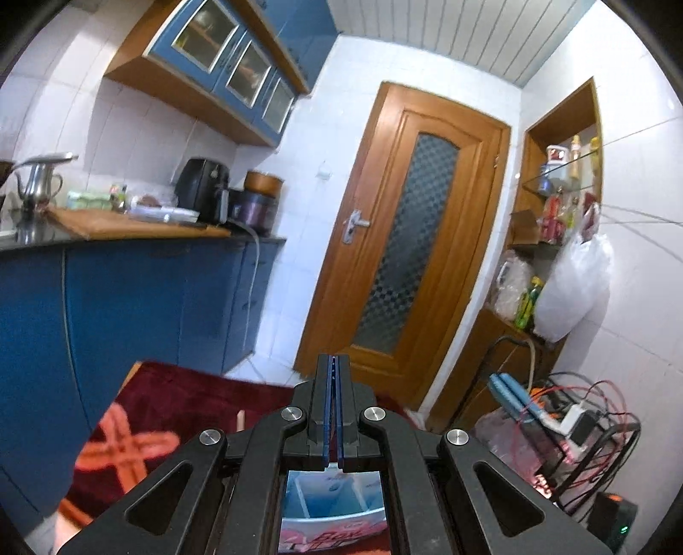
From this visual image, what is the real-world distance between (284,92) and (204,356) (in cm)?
146.6

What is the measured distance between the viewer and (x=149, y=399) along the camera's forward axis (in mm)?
315

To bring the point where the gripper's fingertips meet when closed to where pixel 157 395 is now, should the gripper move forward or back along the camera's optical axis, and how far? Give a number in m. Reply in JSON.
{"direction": "forward", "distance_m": 0.201}

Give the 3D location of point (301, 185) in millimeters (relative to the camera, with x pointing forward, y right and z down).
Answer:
(1448, -201, -625)

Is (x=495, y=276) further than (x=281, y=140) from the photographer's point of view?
No

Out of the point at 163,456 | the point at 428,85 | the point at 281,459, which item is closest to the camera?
the point at 281,459

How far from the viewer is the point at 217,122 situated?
3.439 ft

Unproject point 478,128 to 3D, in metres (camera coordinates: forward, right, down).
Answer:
(1.177, 0.847, -0.973)

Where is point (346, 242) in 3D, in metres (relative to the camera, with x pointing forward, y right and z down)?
(1.372, 0.055, -0.261)

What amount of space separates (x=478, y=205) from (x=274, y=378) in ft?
5.138

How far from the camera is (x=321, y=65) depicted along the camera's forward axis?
1236mm

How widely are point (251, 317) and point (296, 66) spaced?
145.4 centimetres

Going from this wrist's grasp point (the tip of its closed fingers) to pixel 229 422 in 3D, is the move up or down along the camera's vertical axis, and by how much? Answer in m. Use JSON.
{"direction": "down", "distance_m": 0.167}

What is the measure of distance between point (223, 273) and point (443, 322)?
1180mm

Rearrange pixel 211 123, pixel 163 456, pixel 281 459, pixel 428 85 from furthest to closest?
1. pixel 428 85
2. pixel 211 123
3. pixel 163 456
4. pixel 281 459

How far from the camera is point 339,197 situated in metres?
1.424

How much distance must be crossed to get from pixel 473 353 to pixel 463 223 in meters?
0.698

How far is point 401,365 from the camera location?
1.496 metres

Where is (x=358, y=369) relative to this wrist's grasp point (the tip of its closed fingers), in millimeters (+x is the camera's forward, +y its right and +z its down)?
(1391, 136, 421)

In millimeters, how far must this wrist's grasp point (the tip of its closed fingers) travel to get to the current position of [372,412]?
55

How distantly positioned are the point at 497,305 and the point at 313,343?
3.360 feet

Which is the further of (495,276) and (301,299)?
(301,299)

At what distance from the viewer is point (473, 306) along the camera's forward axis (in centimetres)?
136.6

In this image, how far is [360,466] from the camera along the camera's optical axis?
0.066m

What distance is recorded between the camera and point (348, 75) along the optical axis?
1.260m

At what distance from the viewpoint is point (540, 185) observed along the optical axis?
100.3 cm

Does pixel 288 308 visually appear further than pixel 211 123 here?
Yes
